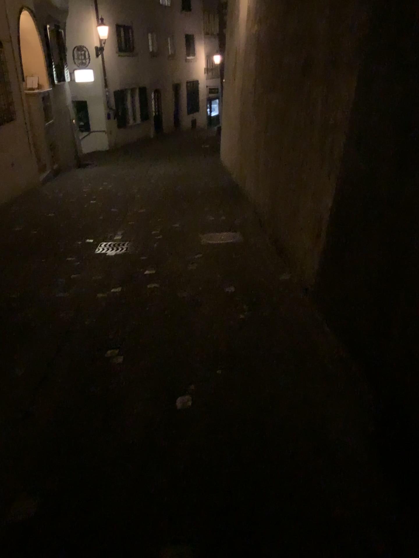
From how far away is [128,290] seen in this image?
393 centimetres

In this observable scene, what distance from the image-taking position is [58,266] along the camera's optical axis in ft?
15.1

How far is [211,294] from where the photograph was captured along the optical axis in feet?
12.2

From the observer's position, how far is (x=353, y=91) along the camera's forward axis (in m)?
2.36

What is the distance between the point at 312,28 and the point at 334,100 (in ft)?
2.79

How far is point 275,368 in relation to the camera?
2.58 meters

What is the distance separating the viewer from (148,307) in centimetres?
355

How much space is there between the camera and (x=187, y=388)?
2441 mm

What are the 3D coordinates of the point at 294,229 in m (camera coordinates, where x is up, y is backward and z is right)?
(0.38, -3.94, 0.73)

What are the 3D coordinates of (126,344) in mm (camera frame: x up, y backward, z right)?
(-461, -2977, -529)

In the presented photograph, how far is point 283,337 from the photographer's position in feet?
9.58

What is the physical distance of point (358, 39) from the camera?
2.33 m

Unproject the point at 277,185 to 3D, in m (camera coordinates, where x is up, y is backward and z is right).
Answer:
(0.89, -4.68, 0.69)

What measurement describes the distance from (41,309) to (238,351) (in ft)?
5.52
